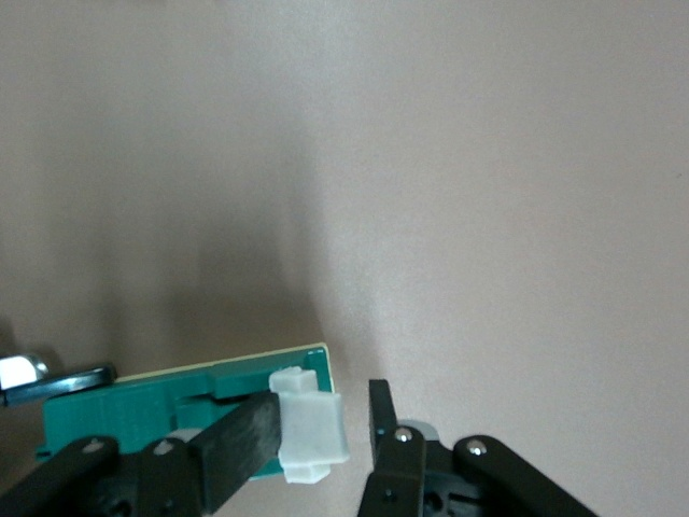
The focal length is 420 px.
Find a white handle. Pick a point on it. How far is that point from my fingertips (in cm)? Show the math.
Where the fingertips would meet: pixel (320, 411), depth ~ 16.4 cm
White handle: pixel (313, 437), depth ~ 14.5 cm
Forward = object depth - fingertip depth = 14.5 - 16.4 = -1.9 cm
Right of the fingertips ~ -0.1 cm
Down from the fingertips ~ 0.2 cm
Straight-line distance = sqrt(forward**2 + right**2 + down**2) = sqrt((-1.9)**2 + (-0.1)**2 + 0.2**2) = 1.9 cm
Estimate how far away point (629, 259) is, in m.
0.234
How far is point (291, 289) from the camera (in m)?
0.211
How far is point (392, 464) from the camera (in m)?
0.101
